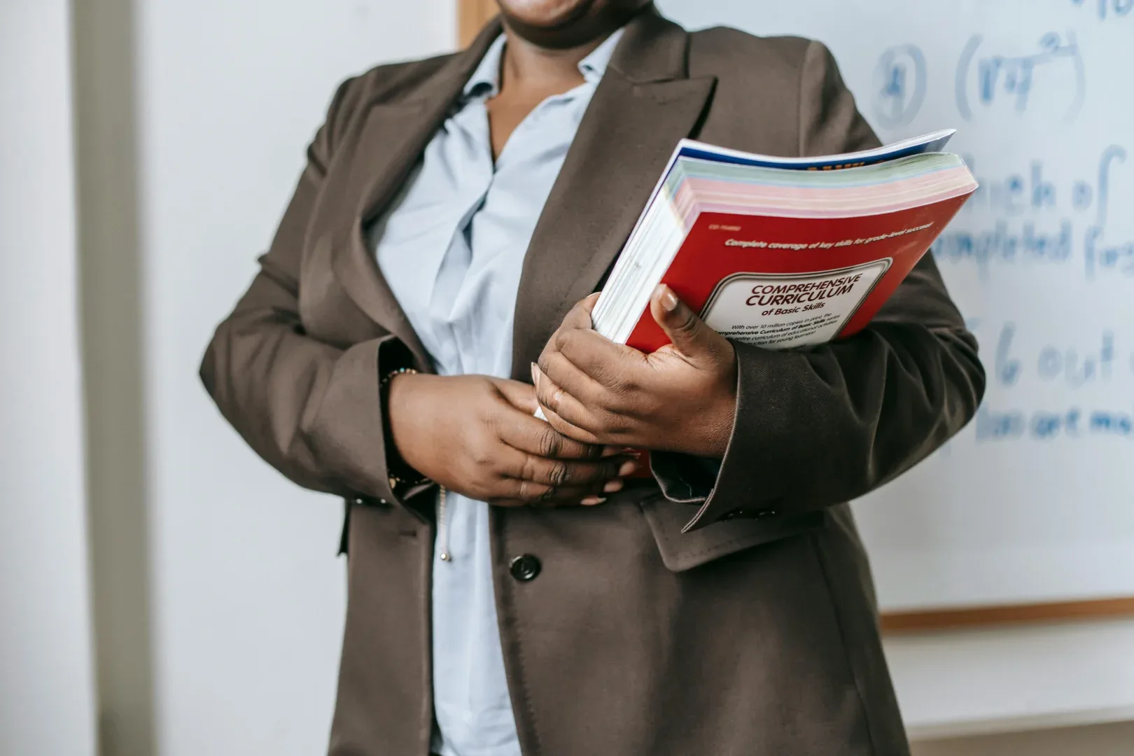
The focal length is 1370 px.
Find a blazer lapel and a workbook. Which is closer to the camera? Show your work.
Blazer lapel: at (608, 176), depth ≈ 100.4 cm
Workbook: at (782, 239), depth ≈ 78.3 cm
Compare the depths: 78.3 < 100.4
Answer: workbook
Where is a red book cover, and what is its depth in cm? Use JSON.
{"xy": [796, 274], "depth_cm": 81.8}
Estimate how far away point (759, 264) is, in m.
0.798
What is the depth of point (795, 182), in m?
0.776
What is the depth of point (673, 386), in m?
0.835
